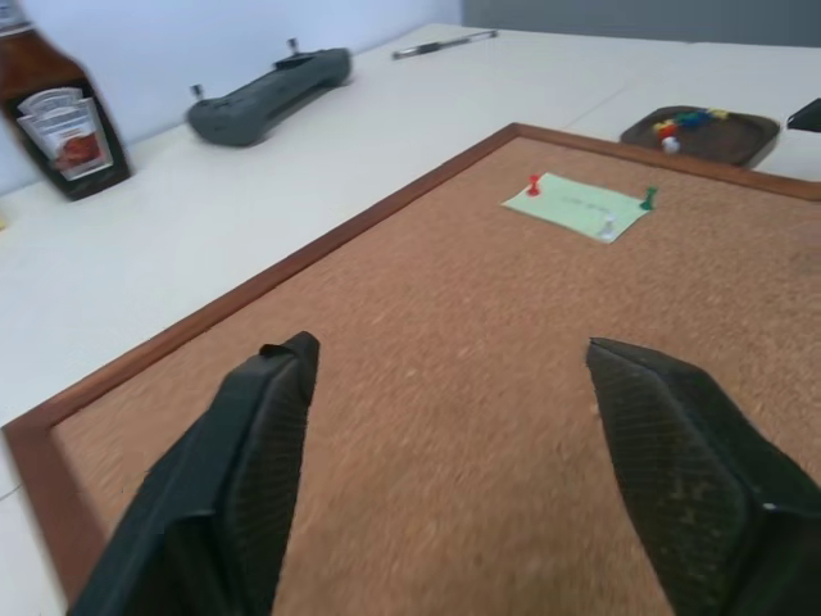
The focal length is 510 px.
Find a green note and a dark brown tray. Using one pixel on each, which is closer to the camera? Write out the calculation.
Green note: pixel (599, 214), depth: about 29.6 cm
Dark brown tray: pixel (739, 140), depth: about 34.1 cm
Comparison: 29.6 < 34.1
Closer: green note
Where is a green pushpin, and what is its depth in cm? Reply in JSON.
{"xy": [651, 191], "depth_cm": 29.2}
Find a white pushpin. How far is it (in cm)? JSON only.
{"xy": [671, 146], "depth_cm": 34.3}
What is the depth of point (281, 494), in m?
0.079
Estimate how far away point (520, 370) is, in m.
0.215
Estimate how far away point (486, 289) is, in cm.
25.9
